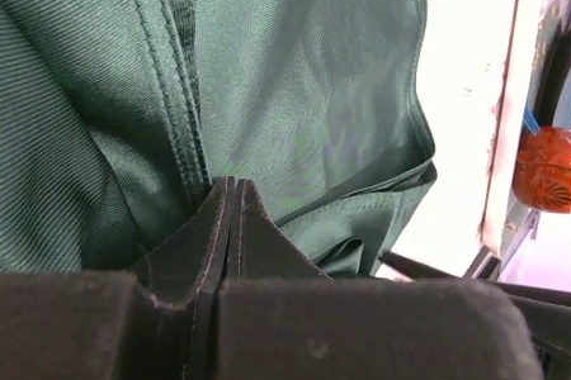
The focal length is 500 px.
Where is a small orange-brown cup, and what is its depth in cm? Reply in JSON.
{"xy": [553, 155], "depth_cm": 44.1}
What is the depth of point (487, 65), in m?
0.368
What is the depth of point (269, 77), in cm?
16.4
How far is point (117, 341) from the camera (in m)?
0.035
